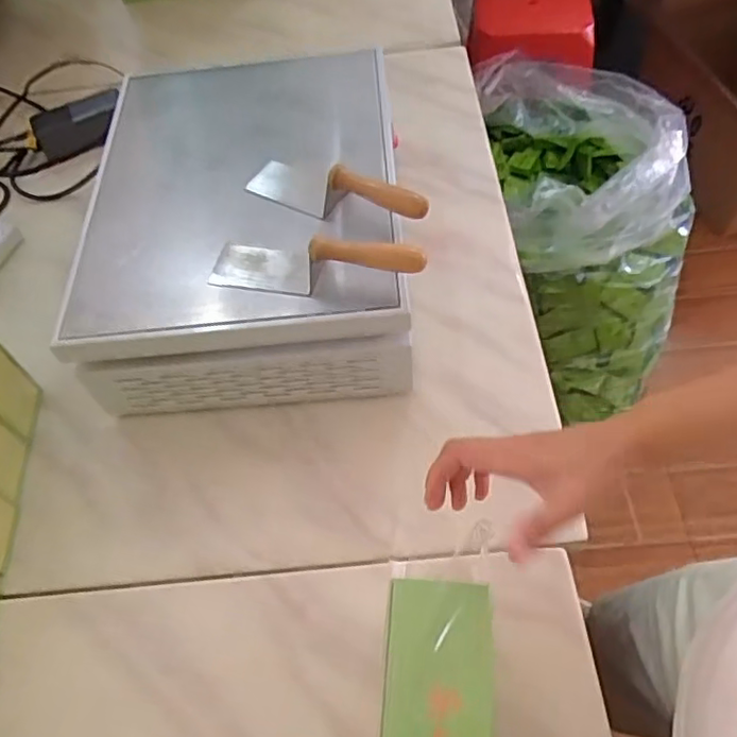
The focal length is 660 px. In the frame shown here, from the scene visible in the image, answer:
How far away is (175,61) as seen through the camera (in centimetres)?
101.8

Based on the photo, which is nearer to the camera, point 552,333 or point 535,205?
point 535,205

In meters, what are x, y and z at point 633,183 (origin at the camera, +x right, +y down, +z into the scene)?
(0.486, -0.340, 1.205)

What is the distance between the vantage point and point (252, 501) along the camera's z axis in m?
0.62

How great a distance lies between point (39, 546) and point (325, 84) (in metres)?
0.56

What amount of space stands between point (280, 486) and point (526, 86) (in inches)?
46.11

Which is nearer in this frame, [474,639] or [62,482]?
[474,639]

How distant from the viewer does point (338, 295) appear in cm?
57.2

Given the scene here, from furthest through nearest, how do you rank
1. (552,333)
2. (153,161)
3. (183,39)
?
1. (552,333)
2. (183,39)
3. (153,161)

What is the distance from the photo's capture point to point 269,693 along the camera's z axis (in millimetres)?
536

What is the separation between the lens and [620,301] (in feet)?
4.14

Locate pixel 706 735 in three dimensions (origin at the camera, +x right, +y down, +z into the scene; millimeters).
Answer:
(184, 200, 358)

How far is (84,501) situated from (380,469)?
289mm

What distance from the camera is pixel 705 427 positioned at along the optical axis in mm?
390

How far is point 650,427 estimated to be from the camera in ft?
1.31

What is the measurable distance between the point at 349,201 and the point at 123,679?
460 mm

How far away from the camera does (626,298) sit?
126.1cm

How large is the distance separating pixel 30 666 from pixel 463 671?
14.95 inches

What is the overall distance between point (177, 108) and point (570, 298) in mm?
790

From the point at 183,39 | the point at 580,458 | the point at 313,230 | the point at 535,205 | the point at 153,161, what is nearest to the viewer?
the point at 580,458

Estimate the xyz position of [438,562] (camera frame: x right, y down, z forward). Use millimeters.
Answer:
(60, 168, 567)

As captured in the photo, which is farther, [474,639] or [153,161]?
[153,161]

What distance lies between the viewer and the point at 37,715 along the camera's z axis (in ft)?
1.76
